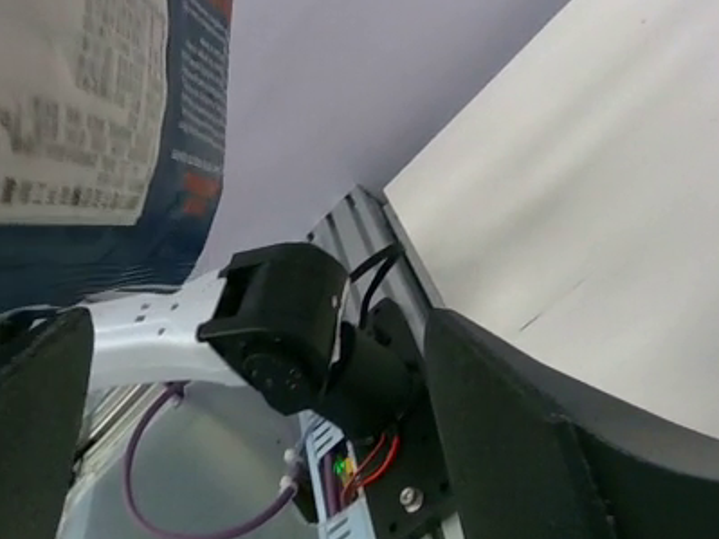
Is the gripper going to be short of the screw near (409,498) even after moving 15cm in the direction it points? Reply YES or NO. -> NO.
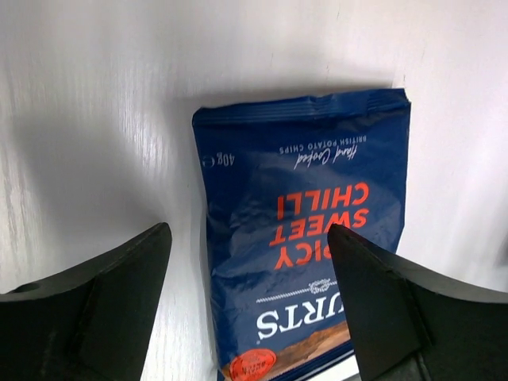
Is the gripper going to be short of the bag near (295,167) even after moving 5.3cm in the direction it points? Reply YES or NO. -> NO.
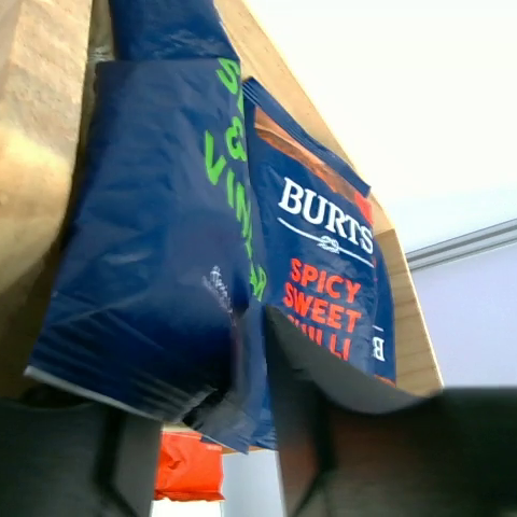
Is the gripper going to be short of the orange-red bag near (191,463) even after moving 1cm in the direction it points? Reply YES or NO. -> YES.
